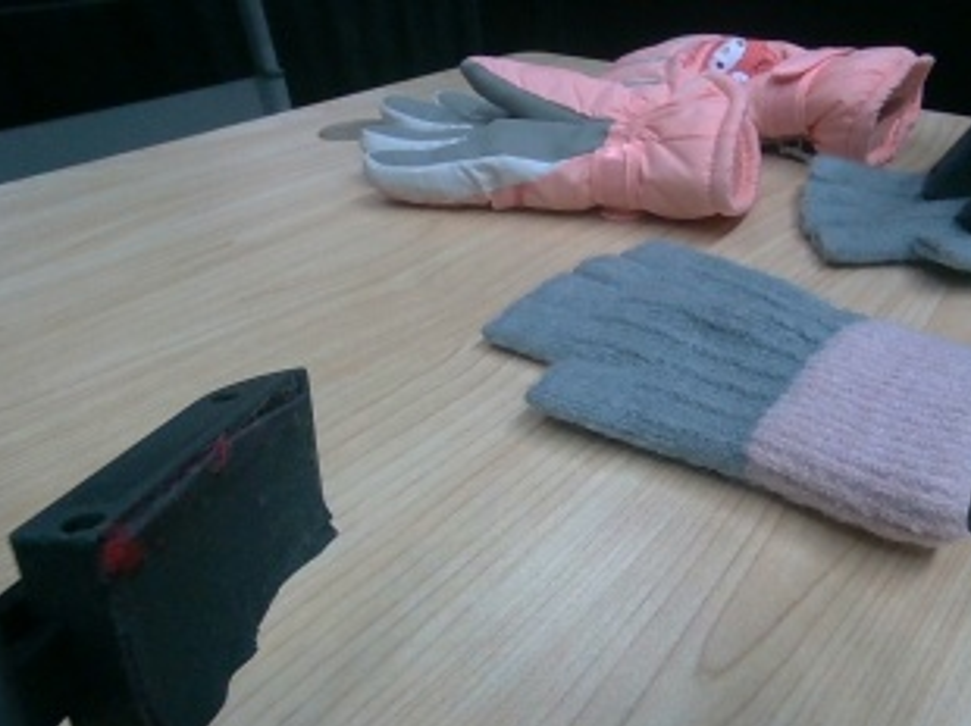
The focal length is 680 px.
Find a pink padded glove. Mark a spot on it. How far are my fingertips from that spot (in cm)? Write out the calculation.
Where the fingertips would meet: pixel (640, 421), depth ~ 11.4 cm
Pink padded glove: pixel (834, 95), depth ~ 34.0 cm
Forward = object depth - fingertip depth = 34.0 - 11.4 = 22.6 cm
Right of the fingertips ~ 11.7 cm
Down from the fingertips ~ -14.9 cm
Distance = sqrt(forward**2 + right**2 + down**2) = sqrt(22.6**2 + 11.7**2 + (-14.9)**2) = 29.5 cm
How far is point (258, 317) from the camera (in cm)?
25.7
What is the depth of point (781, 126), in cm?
36.5
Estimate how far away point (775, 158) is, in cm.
38.6
